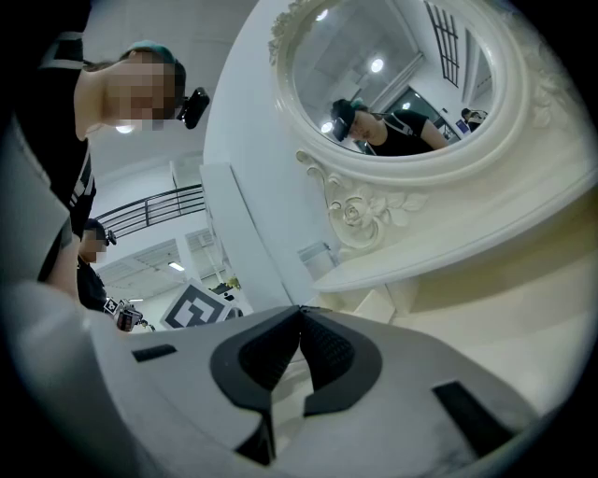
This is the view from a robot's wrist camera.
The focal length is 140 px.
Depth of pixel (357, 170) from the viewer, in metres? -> 0.254 metres
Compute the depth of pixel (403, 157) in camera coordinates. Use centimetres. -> 18.2 centimetres
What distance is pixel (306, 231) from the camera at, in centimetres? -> 55.0 centimetres
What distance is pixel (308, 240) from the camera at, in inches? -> 22.0 inches
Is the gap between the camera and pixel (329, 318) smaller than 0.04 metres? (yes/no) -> no
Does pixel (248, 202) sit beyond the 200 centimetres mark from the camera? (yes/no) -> no
